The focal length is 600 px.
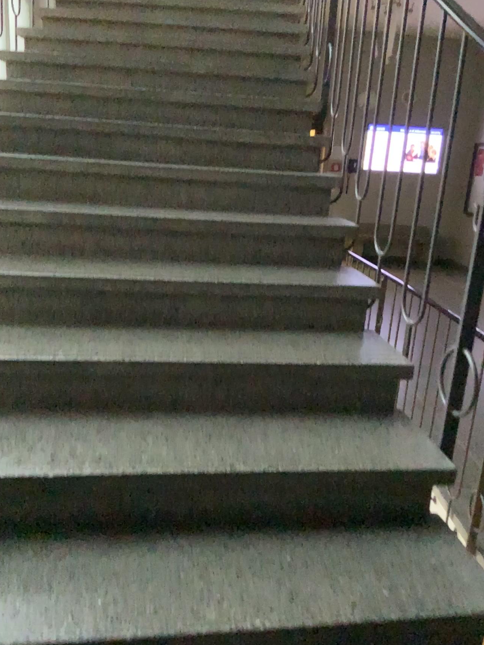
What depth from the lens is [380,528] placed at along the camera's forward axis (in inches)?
59.3

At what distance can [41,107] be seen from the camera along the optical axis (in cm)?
278

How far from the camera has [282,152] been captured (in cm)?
268

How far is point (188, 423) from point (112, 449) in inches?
10.0

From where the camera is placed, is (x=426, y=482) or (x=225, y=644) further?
(x=426, y=482)

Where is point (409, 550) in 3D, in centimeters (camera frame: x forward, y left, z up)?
(141, -39, -54)

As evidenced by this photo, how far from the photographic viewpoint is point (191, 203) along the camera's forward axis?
2.34 meters

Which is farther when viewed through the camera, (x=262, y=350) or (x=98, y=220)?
(x=98, y=220)

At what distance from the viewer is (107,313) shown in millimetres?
1875

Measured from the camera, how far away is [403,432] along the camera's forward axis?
1.68 metres

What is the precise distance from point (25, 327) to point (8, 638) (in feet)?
3.06

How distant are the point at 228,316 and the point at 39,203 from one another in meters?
0.85

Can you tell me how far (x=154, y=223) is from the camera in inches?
83.6

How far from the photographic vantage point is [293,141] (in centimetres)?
275

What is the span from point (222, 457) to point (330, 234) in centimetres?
112

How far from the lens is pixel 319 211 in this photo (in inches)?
95.6

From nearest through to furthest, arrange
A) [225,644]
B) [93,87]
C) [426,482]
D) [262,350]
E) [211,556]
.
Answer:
[225,644] → [211,556] → [426,482] → [262,350] → [93,87]

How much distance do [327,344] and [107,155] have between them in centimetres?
127

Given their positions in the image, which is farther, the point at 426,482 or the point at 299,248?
the point at 299,248

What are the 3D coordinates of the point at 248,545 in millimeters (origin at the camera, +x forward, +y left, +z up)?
(1374, -15, -511)

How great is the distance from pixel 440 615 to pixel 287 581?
1.02ft

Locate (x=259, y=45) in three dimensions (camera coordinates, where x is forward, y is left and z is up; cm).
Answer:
(344, -10, 160)

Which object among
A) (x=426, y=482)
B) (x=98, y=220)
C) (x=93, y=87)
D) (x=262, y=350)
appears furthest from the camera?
(x=93, y=87)
